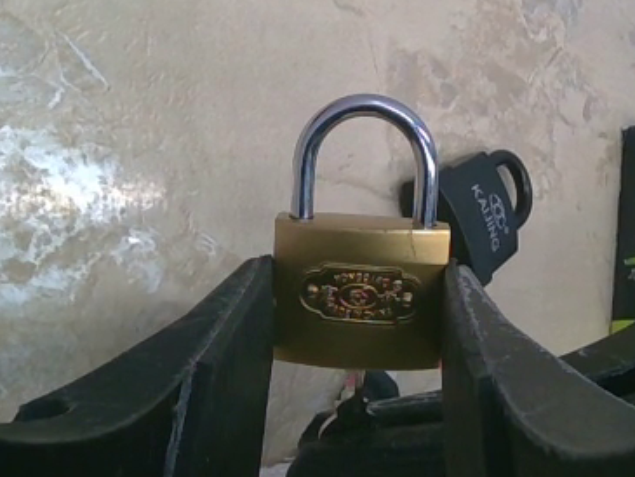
Swinging the camera left or right would put the black padlock at pixel (481,216) closer to the centre of view. Which is it?
=> Right.
If the brass padlock at pixel (357,277) is struck on the side facing away from the black padlock at pixel (481,216), which way does it get knocked from the camera's view, right or left?
=> Right.
Suppose you list the objects from nearest to farthest relative to the camera. Is the black padlock at pixel (481,216) listed later than the brass padlock at pixel (357,277)?
=> Yes.
With fake shallow focus locked on the nearest part of the scene, which of the black padlock at pixel (481,216) or the brass padlock at pixel (357,277) would look softer?
=> The black padlock.
